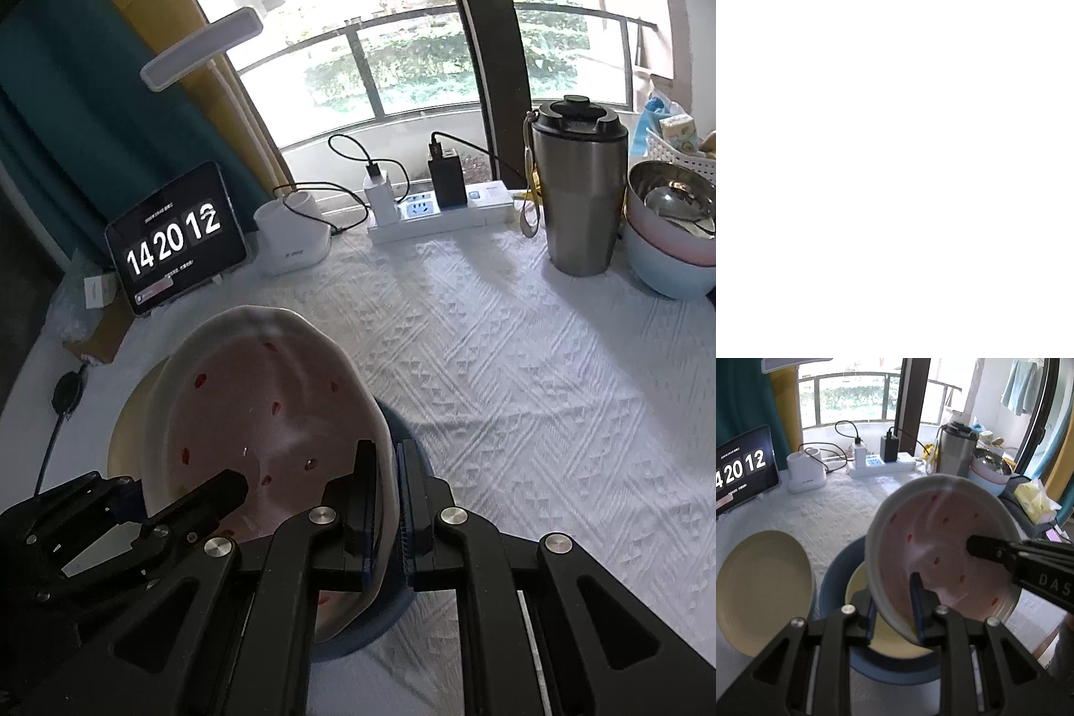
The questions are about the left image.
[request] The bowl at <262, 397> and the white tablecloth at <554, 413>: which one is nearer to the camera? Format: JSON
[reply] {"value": "bowl"}
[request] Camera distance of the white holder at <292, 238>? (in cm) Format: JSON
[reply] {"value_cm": 44.2}
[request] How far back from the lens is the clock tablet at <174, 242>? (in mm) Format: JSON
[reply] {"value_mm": 465}
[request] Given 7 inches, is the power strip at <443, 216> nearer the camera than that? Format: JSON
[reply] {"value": false}
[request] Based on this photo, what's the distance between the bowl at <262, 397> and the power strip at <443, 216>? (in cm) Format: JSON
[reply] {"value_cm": 32.8}
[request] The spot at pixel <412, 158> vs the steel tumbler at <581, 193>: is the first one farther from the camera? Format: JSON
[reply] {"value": true}
